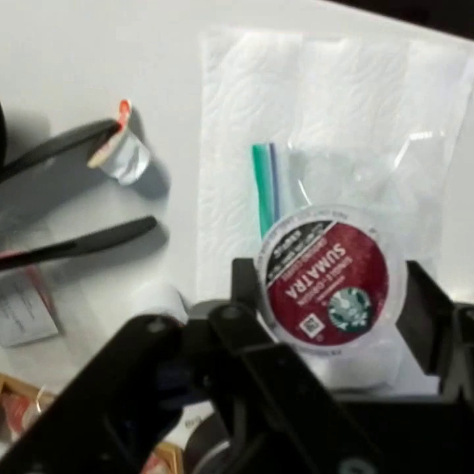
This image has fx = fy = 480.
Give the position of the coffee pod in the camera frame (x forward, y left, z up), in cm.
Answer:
15.1, -2.9, -1.4
